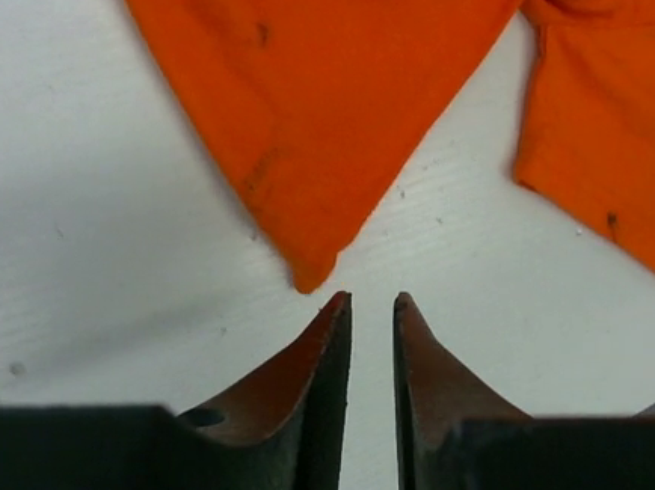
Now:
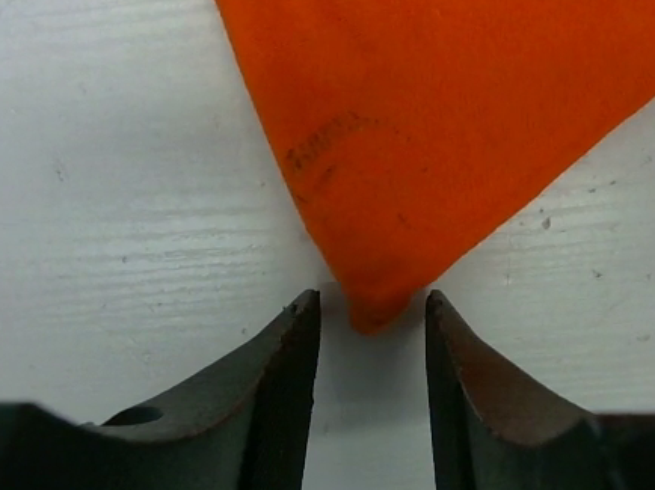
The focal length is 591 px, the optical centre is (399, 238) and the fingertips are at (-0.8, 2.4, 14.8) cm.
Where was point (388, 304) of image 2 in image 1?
[319, 269]
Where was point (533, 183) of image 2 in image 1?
[390, 173]
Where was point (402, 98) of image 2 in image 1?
[304, 134]
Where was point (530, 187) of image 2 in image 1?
[389, 176]
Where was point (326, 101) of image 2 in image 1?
[259, 144]
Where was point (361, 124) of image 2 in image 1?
[283, 155]
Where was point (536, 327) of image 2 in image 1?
[411, 263]
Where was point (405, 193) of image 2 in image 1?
[318, 193]
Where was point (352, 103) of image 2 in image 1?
[275, 143]
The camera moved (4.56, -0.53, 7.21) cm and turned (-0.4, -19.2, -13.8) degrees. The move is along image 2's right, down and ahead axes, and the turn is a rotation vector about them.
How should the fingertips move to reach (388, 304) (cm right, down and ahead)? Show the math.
Match in image 1: (319, 269)
Lens distortion: small
With the camera's turn undone = (319, 269) rotated by (0.4, 19.2, 13.8) degrees = (512, 269)
Disparity in x = 512 − 388 = 124 px
Pixels from centre = 512 − 399 = 113 px
Depth = (focal length × move right − pixels from centre × move ahead) ÷ disparity = (591 × 4.56 − 113 × 7.21) ÷ 124 = (2694.96 − 814.73) ÷ 124 = 1880.23 ÷ 124 = 15.2 cm
Right of the camera = (x − centre x) × depth ÷ focal length = (388 − 399) × 15.2 ÷ 591 = -0.3 cm
Down from the camera = (y − centre y) × depth ÷ focal length = (304 − 238) × 15.2 ÷ 591 = 1.7 cm
Offset = (right, down, depth) − fingertips = (-0.3, 1.7, 15.2) − (-0.8, 2.4, 14.8) = (0.5, -0.7, 0.4) cm
Would closing now pinch that exact spot? maybe
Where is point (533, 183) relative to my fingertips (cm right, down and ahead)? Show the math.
Match in image 1: (390, 173)
Lens distortion: small
With the camera's turn undone = (390, 173) rotated by (0.4, 19.2, 13.8) degrees = (611, 190)
Disparity in x = 611 − 533 = 78 px
Pixels from centre = 611 − 399 = 212 px
Depth = (focal length × move right − pixels from centre × move ahead) ÷ disparity = (591 × 4.56 − 212 × 7.21) ÷ 78 = (2694.96 − 1528.52) ÷ 78 = 1166.44 ÷ 78 = 15.0 cm
Right of the camera = (x − centre x) × depth ÷ focal length = (533 − 399) × 15.0 ÷ 591 = 3.4 cm
Down from the camera = (y − centre y) × depth ÷ focal length = (183 − 238) × 15.0 ÷ 591 = -1.4 cm
Offset = (right, down, depth) − fingertips = (3.4, -1.4, 15.0) − (-0.8, 2.4, 14.8) = (4.2, -3.8, 0.2) cm
Would closing now pinch that exact spot? no
